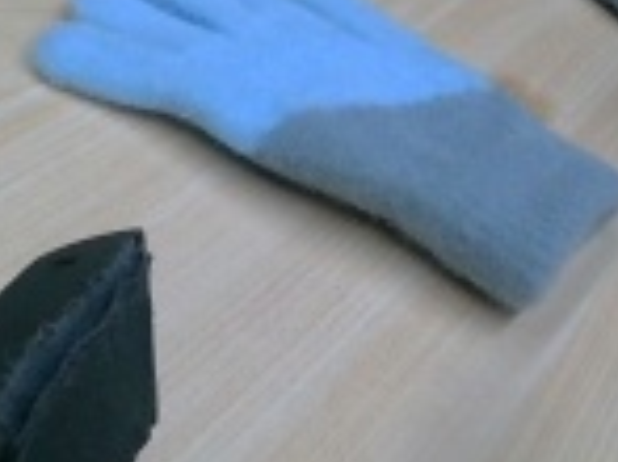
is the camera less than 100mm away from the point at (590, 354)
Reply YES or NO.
NO
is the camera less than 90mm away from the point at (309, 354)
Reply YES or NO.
NO
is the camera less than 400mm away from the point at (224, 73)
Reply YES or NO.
YES
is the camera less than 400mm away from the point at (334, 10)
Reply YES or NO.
YES
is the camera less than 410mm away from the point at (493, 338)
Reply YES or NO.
YES
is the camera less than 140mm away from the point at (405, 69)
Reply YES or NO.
NO
